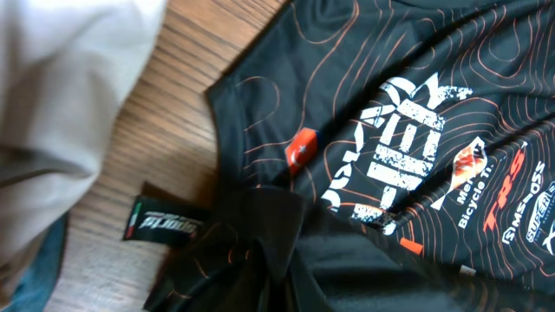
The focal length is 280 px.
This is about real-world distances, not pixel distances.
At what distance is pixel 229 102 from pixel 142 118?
0.171ft

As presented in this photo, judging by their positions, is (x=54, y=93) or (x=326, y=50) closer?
(x=54, y=93)

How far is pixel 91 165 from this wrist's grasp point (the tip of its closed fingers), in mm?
87

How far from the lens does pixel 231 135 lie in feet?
0.593

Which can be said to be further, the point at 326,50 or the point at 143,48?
the point at 326,50

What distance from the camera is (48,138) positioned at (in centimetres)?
11.0

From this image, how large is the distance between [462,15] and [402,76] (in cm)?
7.7

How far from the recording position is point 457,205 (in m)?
0.241

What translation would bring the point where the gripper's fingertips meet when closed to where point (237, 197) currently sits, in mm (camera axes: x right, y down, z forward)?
(-25, -8, 84)

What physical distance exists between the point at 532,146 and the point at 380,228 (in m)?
0.173

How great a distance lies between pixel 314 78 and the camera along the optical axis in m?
0.193

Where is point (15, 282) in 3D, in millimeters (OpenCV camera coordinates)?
(-118, 56, 125)

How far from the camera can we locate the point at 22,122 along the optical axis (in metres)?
0.105

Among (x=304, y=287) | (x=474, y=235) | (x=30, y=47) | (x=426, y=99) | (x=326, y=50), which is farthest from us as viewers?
(x=474, y=235)

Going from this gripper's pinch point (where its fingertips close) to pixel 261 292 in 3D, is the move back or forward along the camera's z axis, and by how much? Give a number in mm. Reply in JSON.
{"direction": "back", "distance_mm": 32}

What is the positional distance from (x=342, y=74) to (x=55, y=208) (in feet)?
0.587

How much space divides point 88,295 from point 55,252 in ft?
0.117

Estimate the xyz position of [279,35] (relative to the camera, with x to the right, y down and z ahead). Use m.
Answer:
(0.001, -0.079, 0.183)

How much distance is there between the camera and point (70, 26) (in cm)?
10.2

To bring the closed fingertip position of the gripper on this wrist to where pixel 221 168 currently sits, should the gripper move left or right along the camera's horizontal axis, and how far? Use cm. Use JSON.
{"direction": "left", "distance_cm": 3.6}

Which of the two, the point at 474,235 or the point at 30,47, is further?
the point at 474,235

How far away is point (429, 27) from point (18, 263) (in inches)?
11.34

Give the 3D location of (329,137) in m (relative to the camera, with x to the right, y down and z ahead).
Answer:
(0.036, -0.014, 0.200)

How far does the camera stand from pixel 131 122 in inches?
6.49

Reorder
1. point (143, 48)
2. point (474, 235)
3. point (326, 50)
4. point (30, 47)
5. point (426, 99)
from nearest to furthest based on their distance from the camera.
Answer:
point (30, 47) < point (143, 48) < point (326, 50) < point (426, 99) < point (474, 235)

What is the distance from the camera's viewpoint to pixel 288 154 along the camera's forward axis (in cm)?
19.4

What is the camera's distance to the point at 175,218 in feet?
0.581
